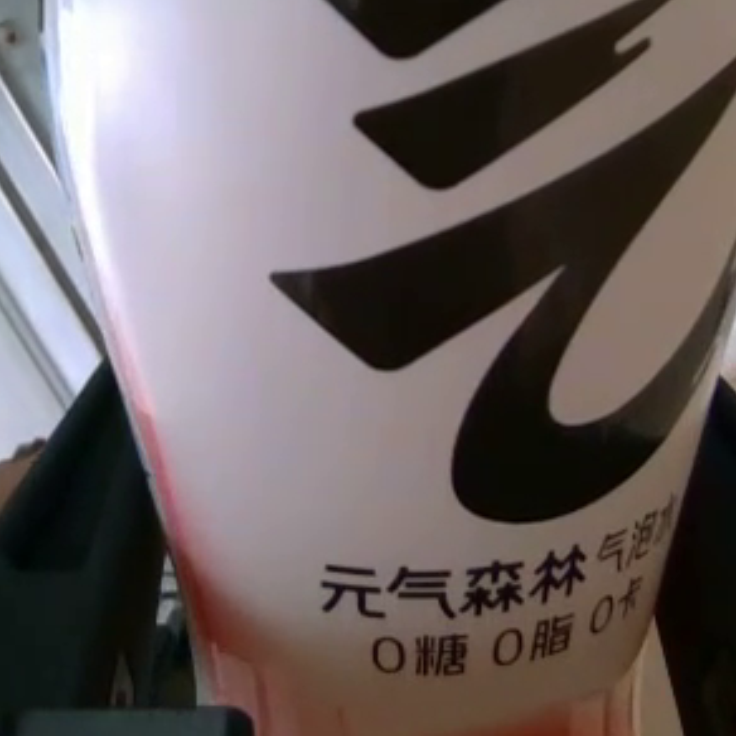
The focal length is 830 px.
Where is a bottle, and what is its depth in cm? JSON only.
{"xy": [419, 104], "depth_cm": 5.6}
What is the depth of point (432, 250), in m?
0.060
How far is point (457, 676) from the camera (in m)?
0.080
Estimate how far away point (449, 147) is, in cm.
5.7
